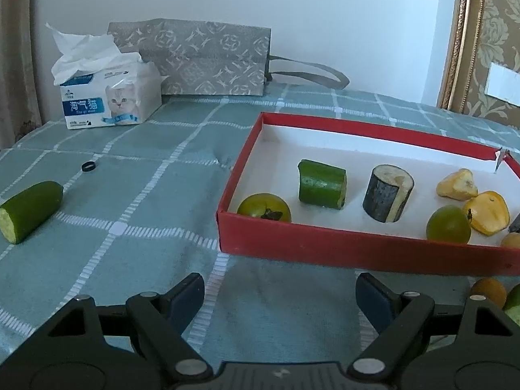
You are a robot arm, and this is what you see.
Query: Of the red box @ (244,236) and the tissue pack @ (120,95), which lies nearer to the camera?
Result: The red box.
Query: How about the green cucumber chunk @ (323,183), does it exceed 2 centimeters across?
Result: Yes.
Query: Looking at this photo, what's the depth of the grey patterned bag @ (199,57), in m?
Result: ~0.447 meters.
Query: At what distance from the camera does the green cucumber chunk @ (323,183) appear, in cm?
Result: ~22.6 centimeters.
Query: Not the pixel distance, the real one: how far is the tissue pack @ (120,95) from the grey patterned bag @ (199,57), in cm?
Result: ~16.3 centimeters.
